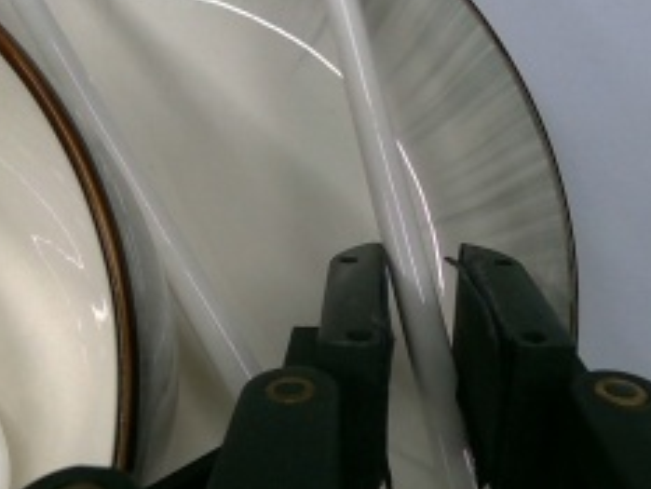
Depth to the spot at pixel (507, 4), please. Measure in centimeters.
15.0

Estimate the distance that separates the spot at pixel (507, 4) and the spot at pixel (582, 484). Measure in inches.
4.8

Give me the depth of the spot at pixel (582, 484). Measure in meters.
0.064

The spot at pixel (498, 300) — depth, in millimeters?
82

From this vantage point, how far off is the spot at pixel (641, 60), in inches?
5.8

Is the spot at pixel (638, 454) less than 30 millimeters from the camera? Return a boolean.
False

